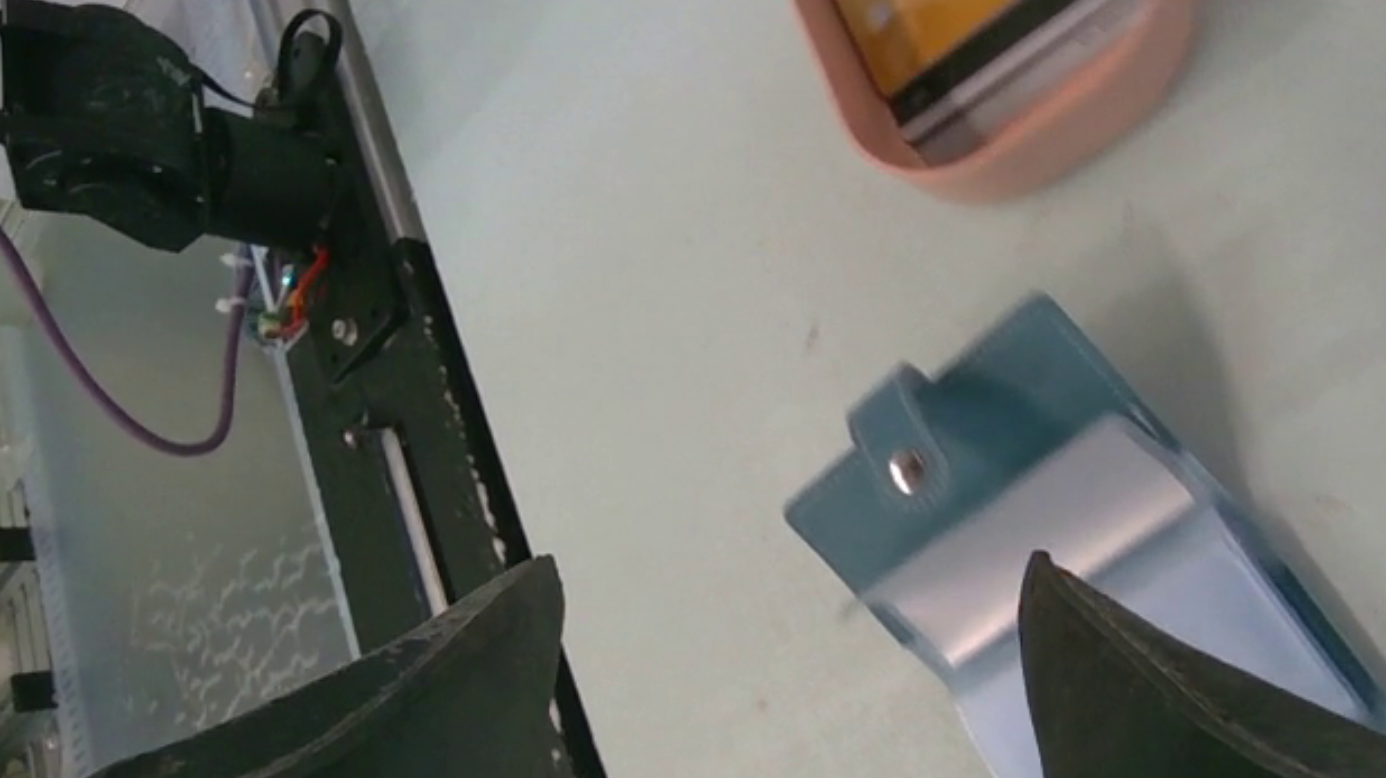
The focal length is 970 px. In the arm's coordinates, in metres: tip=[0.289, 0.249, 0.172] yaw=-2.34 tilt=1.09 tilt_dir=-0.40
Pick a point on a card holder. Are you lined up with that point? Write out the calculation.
Card holder: pixel (1010, 458)
Going straight down, the gripper lands at: (1105, 567)
Error right in the image ≈ -0.012 m
Error up in the image ≈ 0.030 m
Image right, in the arm's axes = (cos(yaw), sin(yaw)) = (cos(-2.34), sin(-2.34)) = (-0.696, -0.718)
Image up, in the arm's axes = (-sin(yaw), cos(yaw)) = (0.718, -0.696)
Move = error right · image right + error up · image up = -0.012 · (-0.696, -0.718) + 0.030 · (0.718, -0.696) = (0.030, -0.012) m
New position = tip + move = (0.289, 0.249) + (0.030, -0.012) = (0.319, 0.237) m
Length of the move = √(0.030² + (-0.012)²) = 0.032 m
Lined up (within 0.02 m)? 0.032 ≥ 0.02, so no
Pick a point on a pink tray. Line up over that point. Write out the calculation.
Pink tray: pixel (1109, 95)
Going straight down, the gripper lands at: (1105, 567)
Error right in the image ≈ 0.013 m
Error up in the image ≈ 0.127 m
Image right, in the arm's axes = (cos(yaw), sin(yaw)) = (cos(-2.34), sin(-2.34)) = (-0.696, -0.718)
Image up, in the arm's axes = (-sin(yaw), cos(yaw)) = (0.718, -0.696)
Move = error right · image right + error up · image up = 0.013 · (-0.696, -0.718) + 0.127 · (0.718, -0.696) = (0.082, -0.098) m
New position = tip + move = (0.289, 0.249) + (0.082, -0.098) = (0.371, 0.151) m
Length of the move = √(0.082² + (-0.098)²) = 0.128 m
Lined up before the move (within 0.02 m)? 0.128 ≥ 0.02, so no
